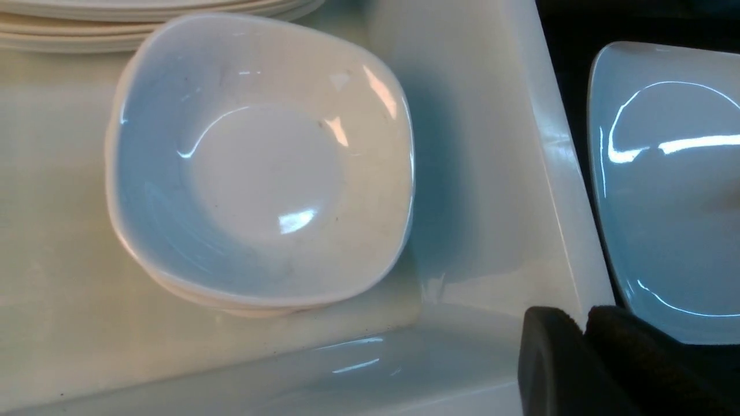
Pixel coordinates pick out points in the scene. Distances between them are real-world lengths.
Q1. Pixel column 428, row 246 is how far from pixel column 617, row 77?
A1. 220 mm

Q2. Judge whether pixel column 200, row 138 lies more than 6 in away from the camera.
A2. yes

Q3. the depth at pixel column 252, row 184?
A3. 245 mm

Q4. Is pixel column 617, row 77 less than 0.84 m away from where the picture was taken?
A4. yes

